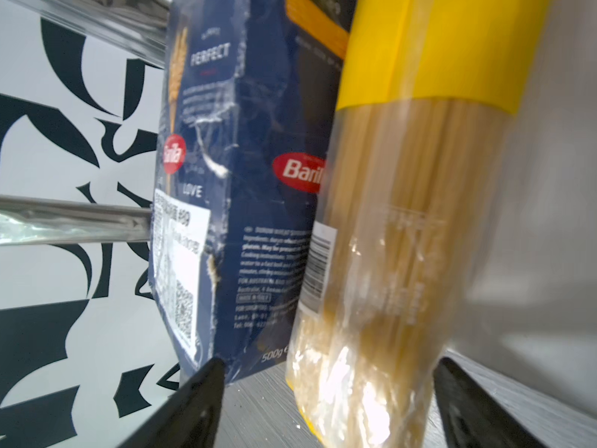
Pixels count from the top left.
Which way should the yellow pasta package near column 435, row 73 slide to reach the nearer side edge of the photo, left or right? right
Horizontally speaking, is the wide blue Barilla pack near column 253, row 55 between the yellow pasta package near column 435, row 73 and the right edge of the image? no
